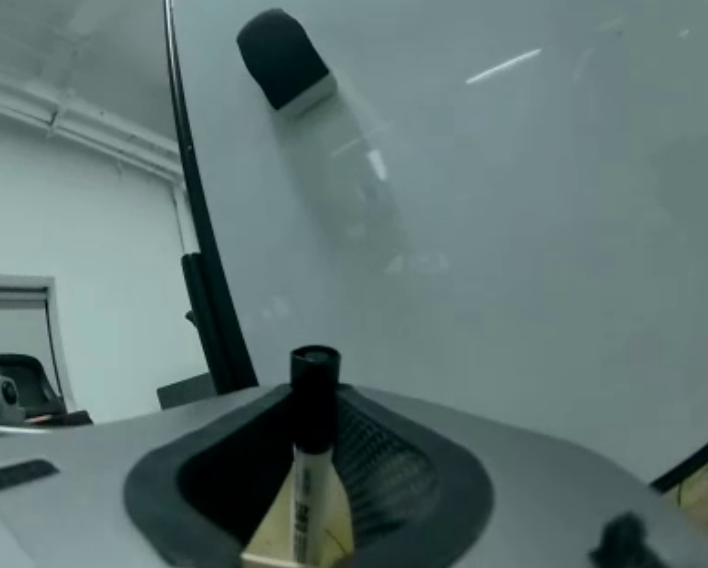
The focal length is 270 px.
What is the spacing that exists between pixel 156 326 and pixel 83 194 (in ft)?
3.682

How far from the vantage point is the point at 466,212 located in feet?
0.551

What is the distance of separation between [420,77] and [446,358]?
197 millimetres

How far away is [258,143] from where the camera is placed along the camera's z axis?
0.210 meters

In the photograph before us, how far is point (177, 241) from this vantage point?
82.85 inches

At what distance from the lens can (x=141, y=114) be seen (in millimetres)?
1792

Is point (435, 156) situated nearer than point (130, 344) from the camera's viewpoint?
Yes

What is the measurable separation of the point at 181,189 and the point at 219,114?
2.645 metres

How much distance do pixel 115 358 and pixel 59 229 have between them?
0.929 metres

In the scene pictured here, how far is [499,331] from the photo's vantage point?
16.4 cm

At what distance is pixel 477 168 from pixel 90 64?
114.61 inches

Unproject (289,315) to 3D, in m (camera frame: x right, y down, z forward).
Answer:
(-0.048, 0.024, 0.203)

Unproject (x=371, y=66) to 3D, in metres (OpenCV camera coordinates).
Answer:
(0.019, -0.170, 0.181)

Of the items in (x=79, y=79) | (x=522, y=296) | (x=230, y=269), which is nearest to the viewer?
(x=522, y=296)

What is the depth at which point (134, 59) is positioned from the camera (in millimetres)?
1407

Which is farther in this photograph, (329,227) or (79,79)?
(79,79)

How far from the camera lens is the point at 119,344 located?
137.0 centimetres

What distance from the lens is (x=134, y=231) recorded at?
1710 millimetres

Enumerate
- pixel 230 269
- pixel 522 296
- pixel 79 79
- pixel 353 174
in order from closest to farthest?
pixel 522 296, pixel 353 174, pixel 230 269, pixel 79 79

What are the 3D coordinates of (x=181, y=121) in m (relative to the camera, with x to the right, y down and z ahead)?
(-0.191, -0.181, 0.239)

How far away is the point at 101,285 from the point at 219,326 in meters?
1.895

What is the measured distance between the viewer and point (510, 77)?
0.154m

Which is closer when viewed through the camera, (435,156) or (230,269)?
(435,156)
